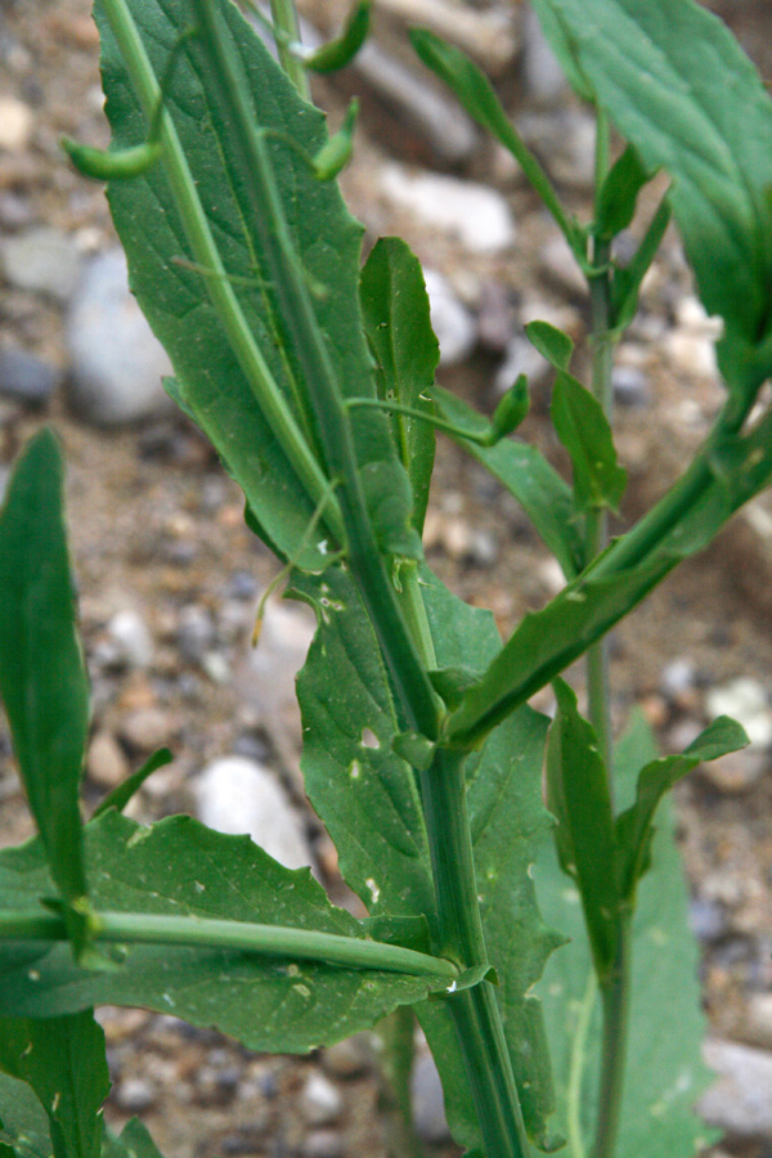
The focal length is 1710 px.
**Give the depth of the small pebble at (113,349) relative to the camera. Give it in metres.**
0.468 metres

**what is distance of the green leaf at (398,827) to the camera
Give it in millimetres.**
240 millimetres

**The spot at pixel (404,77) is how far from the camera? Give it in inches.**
21.5 inches

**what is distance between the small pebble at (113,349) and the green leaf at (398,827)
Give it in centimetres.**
25.9 centimetres

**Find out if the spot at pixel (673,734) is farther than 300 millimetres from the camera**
yes

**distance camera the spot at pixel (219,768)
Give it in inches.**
16.4 inches

